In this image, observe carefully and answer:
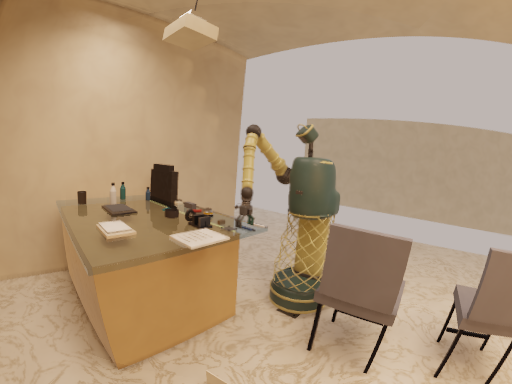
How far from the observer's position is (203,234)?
1.39 meters

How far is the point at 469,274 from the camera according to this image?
2405mm

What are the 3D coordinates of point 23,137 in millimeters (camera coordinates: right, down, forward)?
(-2202, -516, 1489)

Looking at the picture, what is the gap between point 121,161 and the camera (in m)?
2.40

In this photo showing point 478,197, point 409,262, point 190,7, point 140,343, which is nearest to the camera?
point 140,343

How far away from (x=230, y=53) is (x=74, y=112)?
2490mm

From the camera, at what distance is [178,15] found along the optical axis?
7.560 feet

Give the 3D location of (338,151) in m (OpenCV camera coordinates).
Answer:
(2.881, -1.414, 8.022)

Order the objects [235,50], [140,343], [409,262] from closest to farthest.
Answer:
1. [140,343]
2. [409,262]
3. [235,50]

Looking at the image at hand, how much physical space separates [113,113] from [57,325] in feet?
7.00

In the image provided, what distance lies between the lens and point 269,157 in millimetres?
1895

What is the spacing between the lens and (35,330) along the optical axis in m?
1.02

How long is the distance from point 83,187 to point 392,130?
8006 millimetres

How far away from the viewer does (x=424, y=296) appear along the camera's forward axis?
2.04m

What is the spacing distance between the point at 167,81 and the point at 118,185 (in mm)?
1403

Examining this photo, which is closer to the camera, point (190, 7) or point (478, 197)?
point (190, 7)

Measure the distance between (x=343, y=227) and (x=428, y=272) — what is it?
256.8 centimetres

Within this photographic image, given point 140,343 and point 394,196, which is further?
point 394,196

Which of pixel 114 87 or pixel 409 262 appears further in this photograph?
pixel 409 262

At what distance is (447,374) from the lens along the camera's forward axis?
0.94 metres

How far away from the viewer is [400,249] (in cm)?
102.8

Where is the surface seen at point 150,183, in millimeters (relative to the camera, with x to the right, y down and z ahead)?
(-1280, -103, 2739)

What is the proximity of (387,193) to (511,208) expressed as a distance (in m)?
4.38
